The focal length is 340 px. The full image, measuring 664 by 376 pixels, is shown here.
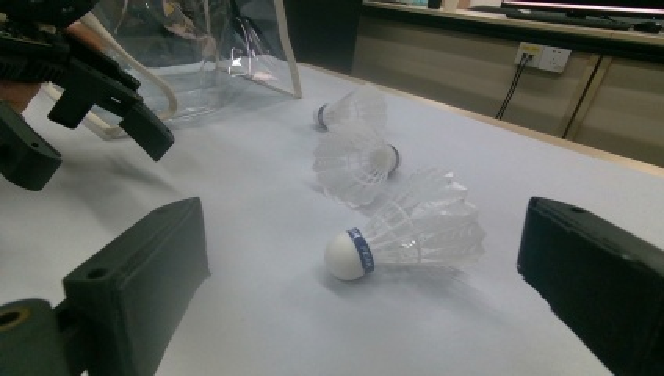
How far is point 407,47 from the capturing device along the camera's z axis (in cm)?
164.6

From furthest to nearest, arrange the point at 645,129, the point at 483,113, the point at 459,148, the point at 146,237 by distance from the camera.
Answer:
the point at 483,113 > the point at 645,129 > the point at 459,148 > the point at 146,237

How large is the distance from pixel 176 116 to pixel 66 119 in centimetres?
13.9

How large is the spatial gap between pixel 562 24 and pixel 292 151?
1435 millimetres

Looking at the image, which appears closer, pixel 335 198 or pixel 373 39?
pixel 335 198

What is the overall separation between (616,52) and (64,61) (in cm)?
153.1

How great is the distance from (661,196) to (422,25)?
147.4cm

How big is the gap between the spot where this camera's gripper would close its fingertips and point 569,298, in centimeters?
6.1

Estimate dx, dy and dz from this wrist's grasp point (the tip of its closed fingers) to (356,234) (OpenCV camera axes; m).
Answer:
(0.004, 0.018, 0.068)

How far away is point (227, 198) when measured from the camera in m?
0.25

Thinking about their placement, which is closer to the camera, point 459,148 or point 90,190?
point 90,190

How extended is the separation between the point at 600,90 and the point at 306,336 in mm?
1536

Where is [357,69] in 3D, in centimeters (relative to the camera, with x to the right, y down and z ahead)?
(14.5, -65.0, 187.5)

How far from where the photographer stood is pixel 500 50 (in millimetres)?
1396

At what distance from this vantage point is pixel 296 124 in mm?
384

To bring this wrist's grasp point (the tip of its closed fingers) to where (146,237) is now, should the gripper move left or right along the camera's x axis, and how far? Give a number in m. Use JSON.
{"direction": "left", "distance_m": 0.045}

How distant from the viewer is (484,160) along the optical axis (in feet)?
1.12

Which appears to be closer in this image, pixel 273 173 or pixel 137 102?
pixel 137 102

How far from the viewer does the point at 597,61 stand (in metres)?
1.22

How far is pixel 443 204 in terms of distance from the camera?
0.581 ft

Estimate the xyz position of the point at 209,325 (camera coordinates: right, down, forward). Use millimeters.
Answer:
(-57, 64, 158)

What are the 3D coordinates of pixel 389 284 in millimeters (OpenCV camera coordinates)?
(32, 54, 189)

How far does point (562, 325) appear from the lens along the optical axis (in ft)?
0.57

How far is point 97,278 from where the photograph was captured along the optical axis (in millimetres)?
55

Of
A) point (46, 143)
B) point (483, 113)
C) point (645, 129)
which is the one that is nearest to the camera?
point (46, 143)

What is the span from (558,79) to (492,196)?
1.34m

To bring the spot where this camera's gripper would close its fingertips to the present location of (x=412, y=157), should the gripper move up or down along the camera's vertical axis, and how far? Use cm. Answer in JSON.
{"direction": "up", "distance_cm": 3.6}
